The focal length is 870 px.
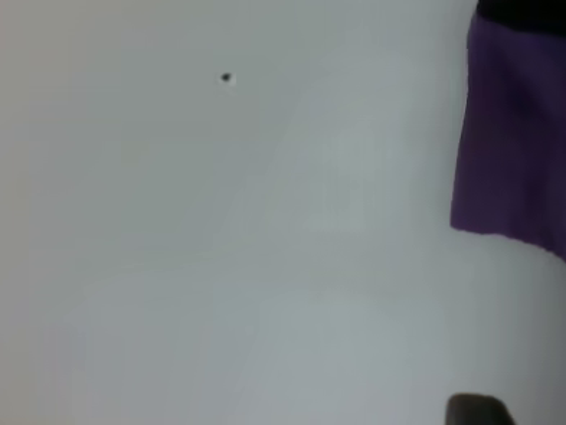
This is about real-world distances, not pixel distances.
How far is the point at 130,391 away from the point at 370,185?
0.556 ft

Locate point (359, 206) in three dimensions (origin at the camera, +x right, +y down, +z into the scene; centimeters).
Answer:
(3.7, -0.3, 42.6)

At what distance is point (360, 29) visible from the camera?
408 millimetres

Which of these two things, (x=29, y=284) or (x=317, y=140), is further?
(x=29, y=284)

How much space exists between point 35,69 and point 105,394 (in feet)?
0.565

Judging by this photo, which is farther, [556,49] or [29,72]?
[29,72]

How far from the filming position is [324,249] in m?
0.433

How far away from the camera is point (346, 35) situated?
1.343 ft

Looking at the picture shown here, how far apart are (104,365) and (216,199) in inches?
4.34

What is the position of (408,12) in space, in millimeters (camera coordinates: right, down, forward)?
(57, -92, 403)

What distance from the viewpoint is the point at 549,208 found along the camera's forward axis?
0.405 m

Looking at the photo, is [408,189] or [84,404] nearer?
[408,189]

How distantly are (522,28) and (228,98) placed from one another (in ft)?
0.458

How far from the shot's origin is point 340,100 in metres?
0.416

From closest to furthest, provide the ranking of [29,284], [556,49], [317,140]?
[556,49], [317,140], [29,284]

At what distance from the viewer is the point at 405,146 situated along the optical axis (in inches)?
16.38

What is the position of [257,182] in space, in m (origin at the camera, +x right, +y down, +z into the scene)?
(-0.013, -0.015, 0.431)

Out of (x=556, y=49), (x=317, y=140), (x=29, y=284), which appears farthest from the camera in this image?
(x=29, y=284)

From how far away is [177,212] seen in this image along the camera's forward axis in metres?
0.441

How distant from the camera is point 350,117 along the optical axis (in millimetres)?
417

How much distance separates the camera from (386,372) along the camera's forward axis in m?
0.442

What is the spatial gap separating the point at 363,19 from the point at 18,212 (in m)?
0.201

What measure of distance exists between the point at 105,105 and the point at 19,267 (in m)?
0.099
